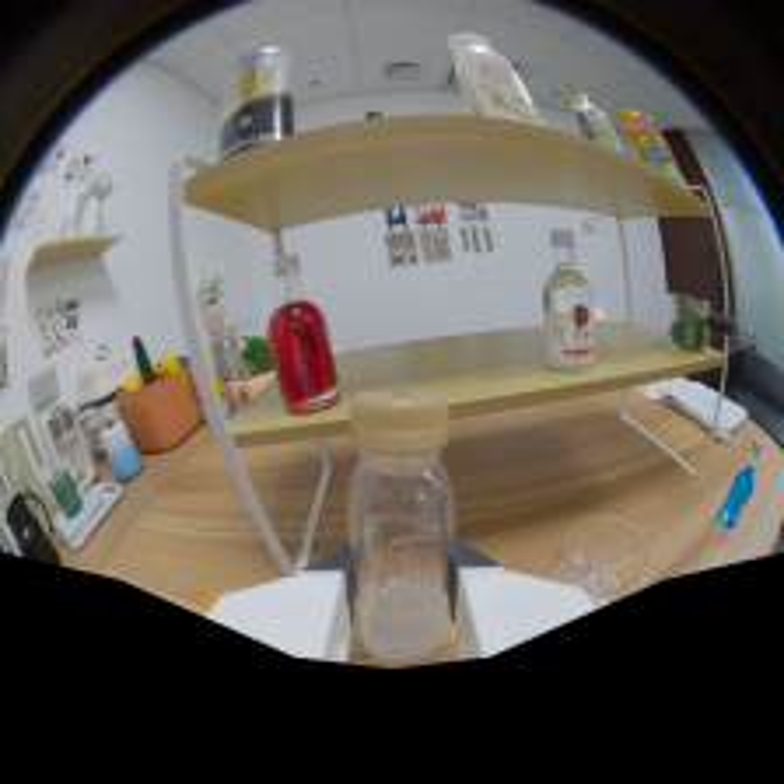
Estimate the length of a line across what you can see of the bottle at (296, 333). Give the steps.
Physical size ≈ 3.7 cm
Edges: (269, 339), (328, 328)
Apparent size = √((328 − 269)² + (339 − 328)²) = 60 px
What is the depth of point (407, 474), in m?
0.092
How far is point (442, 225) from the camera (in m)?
1.751
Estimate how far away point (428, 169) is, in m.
0.186
